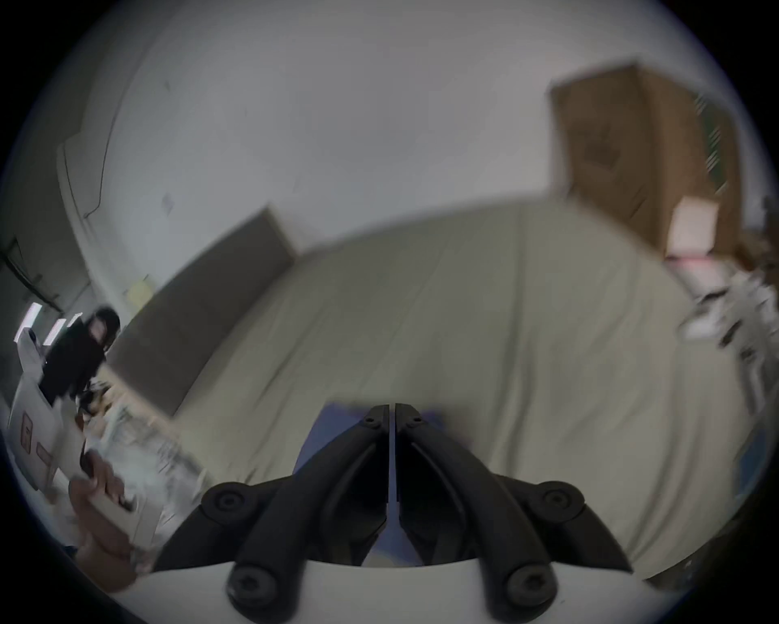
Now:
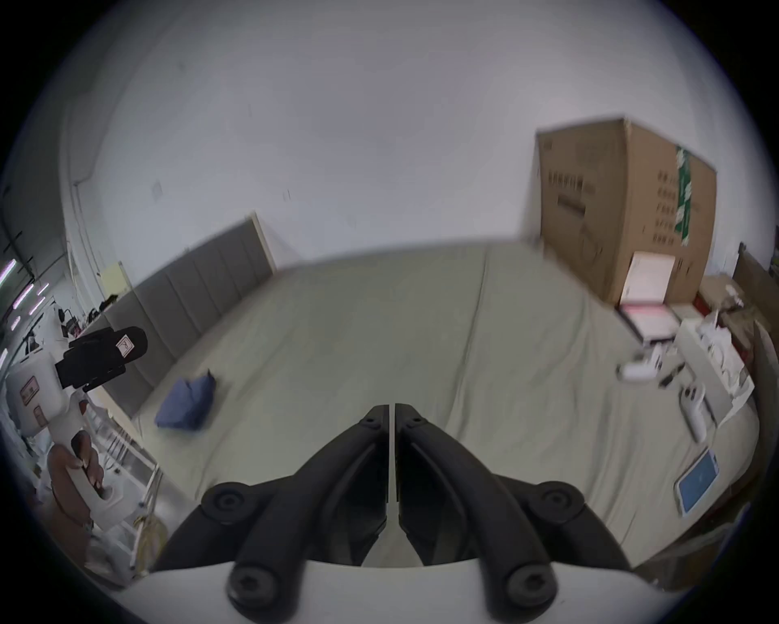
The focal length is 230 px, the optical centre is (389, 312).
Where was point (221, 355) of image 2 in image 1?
[250, 347]
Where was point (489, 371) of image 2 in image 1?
[545, 337]
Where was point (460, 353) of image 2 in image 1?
[509, 319]
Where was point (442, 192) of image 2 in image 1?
[463, 152]
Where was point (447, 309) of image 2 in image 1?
[488, 272]
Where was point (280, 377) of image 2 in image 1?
[309, 365]
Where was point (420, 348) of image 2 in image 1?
[463, 317]
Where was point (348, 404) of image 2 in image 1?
[386, 389]
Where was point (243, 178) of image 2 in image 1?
[252, 170]
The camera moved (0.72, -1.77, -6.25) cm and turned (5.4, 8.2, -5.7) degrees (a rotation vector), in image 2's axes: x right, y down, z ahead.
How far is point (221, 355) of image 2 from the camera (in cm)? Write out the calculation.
In image 1: (250, 347)
Lens distortion: too large to triangulate
Depth by eye ≈ 64.3 cm
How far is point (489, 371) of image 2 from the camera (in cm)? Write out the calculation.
In image 1: (545, 337)
Lens distortion: too large to triangulate
Depth by eye ≈ 40.3 cm
